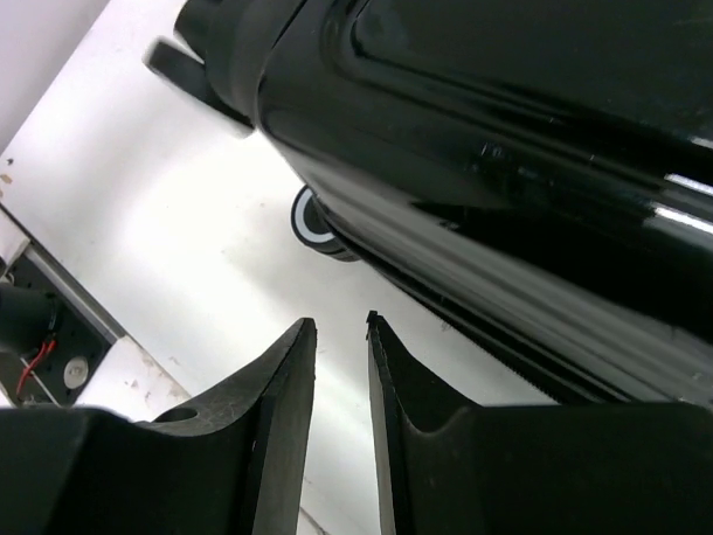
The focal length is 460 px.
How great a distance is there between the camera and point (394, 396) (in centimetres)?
8.4

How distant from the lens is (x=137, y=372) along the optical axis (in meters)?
0.408

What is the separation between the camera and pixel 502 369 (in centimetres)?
29.5

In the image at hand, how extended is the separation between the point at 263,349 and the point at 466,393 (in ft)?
0.529

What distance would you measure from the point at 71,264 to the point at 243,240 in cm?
22.0

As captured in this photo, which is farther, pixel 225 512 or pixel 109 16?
pixel 109 16

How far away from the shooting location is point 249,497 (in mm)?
69

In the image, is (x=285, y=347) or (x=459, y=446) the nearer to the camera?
(x=459, y=446)

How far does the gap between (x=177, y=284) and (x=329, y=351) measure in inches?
6.68

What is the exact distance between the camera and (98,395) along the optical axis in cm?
41.4

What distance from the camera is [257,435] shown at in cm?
7.5

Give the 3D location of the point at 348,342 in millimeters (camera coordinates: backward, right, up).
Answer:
(-341, -6, -55)

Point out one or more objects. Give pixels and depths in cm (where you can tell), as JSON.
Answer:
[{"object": "table", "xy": [158, 217], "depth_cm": 45.7}, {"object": "wheel", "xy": [315, 223]}]

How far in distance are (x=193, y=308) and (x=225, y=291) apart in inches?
1.38

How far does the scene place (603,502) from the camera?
2.9cm

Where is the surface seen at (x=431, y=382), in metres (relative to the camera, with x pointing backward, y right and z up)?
(-0.091, 0.015, -0.023)

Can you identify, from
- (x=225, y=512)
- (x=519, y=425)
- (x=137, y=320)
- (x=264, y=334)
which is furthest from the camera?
(x=137, y=320)

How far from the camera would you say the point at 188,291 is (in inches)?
16.30
